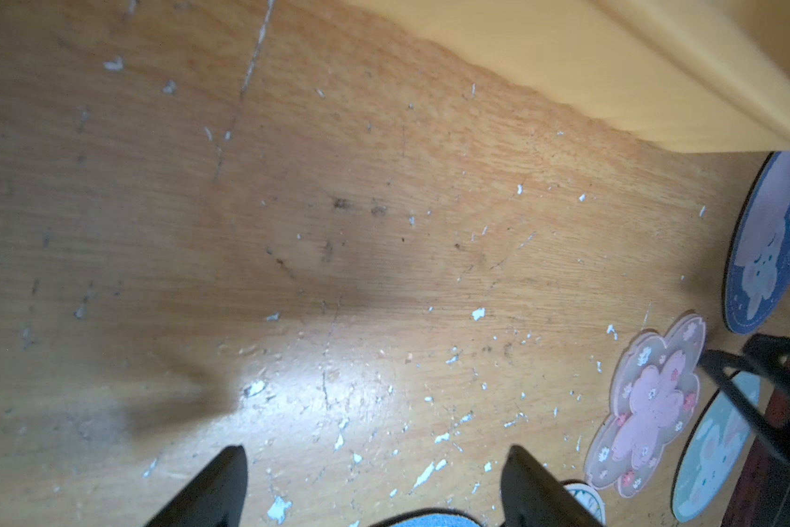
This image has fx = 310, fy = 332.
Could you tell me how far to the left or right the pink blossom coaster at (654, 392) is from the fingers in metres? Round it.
Right: 0.24 meters.
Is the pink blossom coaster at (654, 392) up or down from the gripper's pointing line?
Down.
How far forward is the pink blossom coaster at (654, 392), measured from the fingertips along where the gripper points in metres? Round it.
About 0.13 meters.
